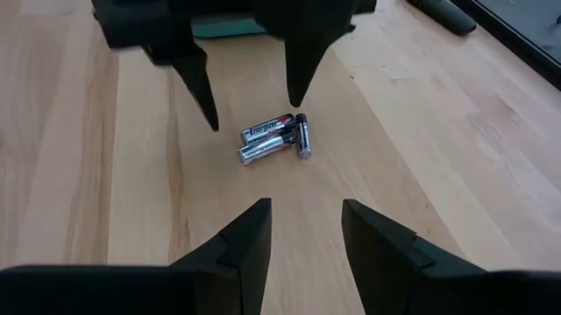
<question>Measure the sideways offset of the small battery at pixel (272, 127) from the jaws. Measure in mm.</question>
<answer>left by 20 mm</answer>
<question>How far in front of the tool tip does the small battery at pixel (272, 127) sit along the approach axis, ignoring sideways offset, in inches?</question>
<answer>about 5.4 in</answer>
